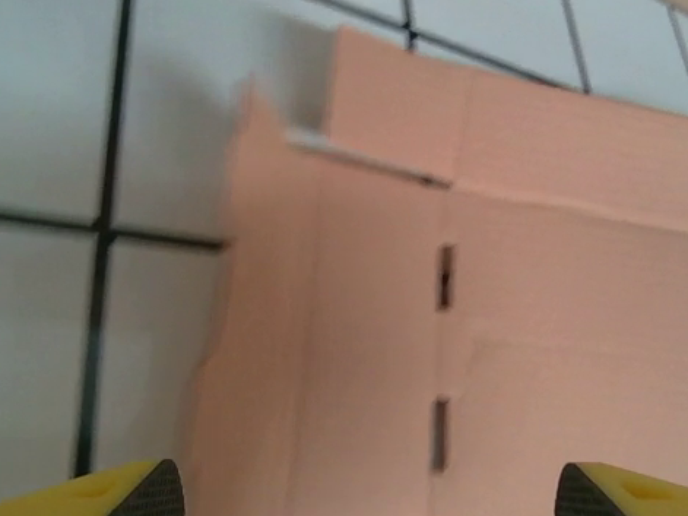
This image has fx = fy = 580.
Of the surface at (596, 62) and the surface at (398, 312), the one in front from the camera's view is the surface at (398, 312).
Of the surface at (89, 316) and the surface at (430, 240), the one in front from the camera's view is the surface at (89, 316).
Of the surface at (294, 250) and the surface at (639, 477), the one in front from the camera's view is the surface at (639, 477).
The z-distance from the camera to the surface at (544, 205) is 20.8 centimeters.
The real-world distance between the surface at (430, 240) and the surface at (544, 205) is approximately 5.2 centimeters.
